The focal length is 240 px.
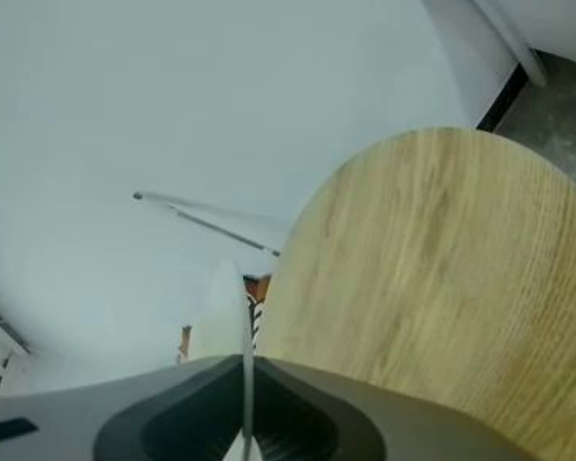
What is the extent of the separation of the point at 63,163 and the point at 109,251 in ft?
1.481

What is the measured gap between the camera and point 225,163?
2.374ft

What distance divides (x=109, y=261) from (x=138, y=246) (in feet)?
0.707

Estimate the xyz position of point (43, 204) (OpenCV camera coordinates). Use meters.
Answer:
(-0.986, -0.123, 0.666)

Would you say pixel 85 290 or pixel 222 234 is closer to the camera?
pixel 222 234

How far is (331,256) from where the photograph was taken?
0.361 metres

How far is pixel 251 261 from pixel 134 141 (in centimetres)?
67.9

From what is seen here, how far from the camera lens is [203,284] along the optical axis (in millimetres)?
1127

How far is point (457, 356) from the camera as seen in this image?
6.05 inches

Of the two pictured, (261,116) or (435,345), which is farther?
(261,116)

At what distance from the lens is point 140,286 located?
42.36 inches

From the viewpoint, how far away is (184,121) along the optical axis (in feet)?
2.007

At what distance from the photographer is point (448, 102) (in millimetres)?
673

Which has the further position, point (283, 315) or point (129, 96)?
point (129, 96)

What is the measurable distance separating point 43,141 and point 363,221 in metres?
0.978

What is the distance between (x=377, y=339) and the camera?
0.765 ft

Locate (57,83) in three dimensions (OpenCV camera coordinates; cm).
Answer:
(-64.8, -44.7, 43.6)

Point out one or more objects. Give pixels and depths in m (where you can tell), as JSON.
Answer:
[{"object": "table", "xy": [460, 287], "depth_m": 0.172}, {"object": "plate", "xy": [223, 309]}]
